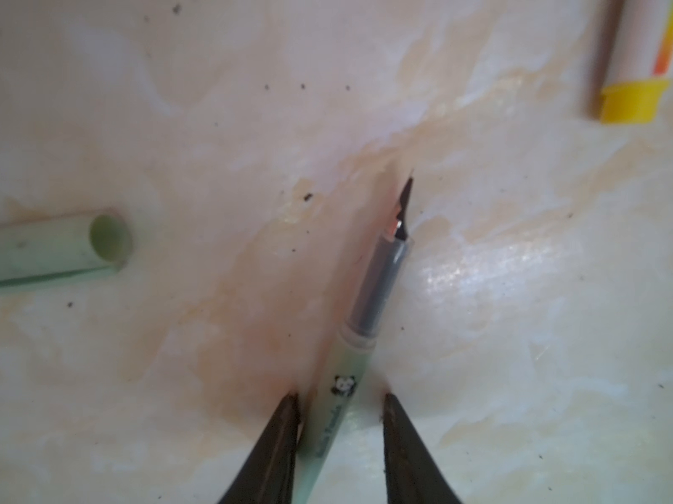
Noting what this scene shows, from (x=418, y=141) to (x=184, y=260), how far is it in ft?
0.234

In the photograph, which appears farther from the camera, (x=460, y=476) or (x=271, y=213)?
(x=460, y=476)

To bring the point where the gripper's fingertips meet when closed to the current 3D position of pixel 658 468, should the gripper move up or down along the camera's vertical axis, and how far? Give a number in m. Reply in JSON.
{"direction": "down", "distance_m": 0.025}

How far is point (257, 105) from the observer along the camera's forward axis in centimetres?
6.8

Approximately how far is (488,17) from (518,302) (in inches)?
2.74

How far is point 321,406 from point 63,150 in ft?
0.315

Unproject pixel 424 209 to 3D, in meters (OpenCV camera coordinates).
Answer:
(0.024, -0.011, 0.075)

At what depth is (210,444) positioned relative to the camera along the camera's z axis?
4.13 inches

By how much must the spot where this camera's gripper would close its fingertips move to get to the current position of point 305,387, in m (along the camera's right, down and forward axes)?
(-0.010, -0.007, 0.000)

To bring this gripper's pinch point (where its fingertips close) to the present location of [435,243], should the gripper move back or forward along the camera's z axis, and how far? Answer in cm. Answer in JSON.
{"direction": "back", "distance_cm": 1.7}

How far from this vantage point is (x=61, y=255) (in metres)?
0.072

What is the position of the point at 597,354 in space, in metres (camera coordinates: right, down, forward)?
(0.082, 0.030, 0.089)

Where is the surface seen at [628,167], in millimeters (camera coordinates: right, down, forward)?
(74, -20, 71)

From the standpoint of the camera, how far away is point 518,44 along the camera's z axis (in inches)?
2.47

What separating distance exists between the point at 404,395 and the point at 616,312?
0.224 ft

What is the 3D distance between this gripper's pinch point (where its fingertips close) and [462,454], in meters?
0.050

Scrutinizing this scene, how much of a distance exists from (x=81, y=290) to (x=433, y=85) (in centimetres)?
11.2

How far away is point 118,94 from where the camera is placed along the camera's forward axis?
6.9cm

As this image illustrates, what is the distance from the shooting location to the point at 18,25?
0.065m

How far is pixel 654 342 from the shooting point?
0.284 ft

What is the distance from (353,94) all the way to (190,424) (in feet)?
0.373

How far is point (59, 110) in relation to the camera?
7.0 cm

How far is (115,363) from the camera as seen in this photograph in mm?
94

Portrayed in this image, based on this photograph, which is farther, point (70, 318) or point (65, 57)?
point (70, 318)

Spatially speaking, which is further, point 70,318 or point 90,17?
point 70,318
